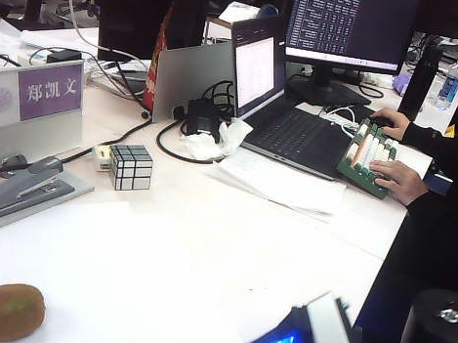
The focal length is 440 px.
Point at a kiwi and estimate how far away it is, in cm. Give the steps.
Position in the image: (8, 312)
Opposite edges: (8, 284), (8, 341)
Apparent size = 341 - 284 = 57 px
Physical size ≈ 5.9 cm
Distance = focal length · physical size / apparent size = 440 · 5.9 / 57 = 45.5 cm
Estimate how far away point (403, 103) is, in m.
1.60
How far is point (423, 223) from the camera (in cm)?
100.9
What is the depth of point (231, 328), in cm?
57.3
